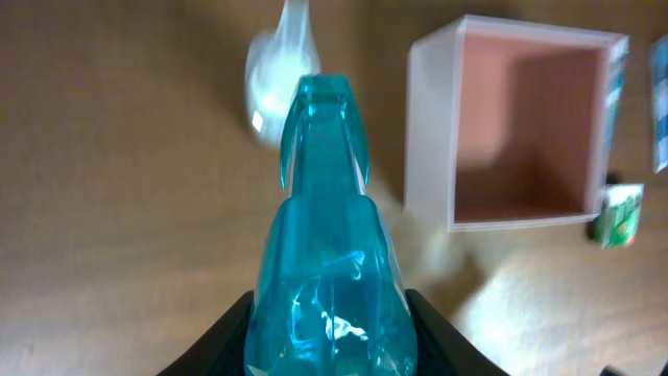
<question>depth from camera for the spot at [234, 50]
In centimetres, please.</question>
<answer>33.8 cm</answer>
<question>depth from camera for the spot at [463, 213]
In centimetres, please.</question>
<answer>38.7 cm</answer>
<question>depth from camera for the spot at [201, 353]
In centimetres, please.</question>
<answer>6.1 cm</answer>
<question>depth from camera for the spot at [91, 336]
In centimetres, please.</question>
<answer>33.4 cm</answer>
